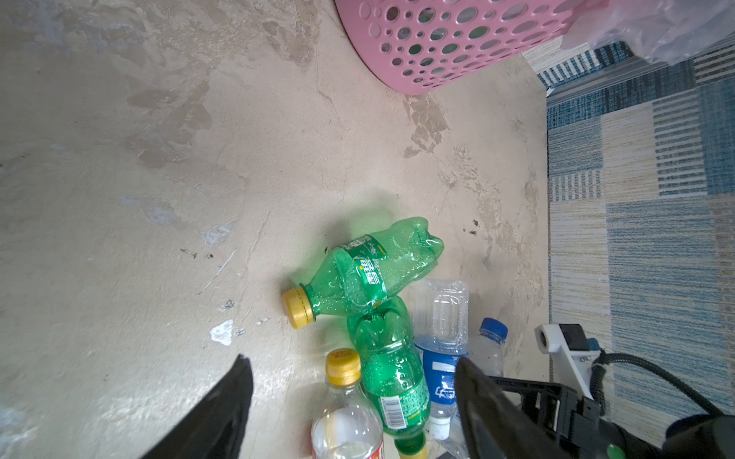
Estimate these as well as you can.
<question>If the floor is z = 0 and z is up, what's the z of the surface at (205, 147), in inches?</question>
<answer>0.0</answer>
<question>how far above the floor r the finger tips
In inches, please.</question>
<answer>5.6</answer>
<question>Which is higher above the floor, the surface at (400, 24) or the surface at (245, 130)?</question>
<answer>surface at (400, 24)</answer>
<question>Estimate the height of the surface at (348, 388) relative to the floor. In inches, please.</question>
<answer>1.7</answer>
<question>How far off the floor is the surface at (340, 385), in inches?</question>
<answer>1.6</answer>
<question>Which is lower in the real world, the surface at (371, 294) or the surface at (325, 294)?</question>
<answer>surface at (325, 294)</answer>
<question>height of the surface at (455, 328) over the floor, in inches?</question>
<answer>2.3</answer>
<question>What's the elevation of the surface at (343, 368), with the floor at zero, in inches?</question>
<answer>1.6</answer>
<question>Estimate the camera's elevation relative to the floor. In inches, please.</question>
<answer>8.7</answer>
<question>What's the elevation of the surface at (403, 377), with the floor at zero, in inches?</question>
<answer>2.3</answer>
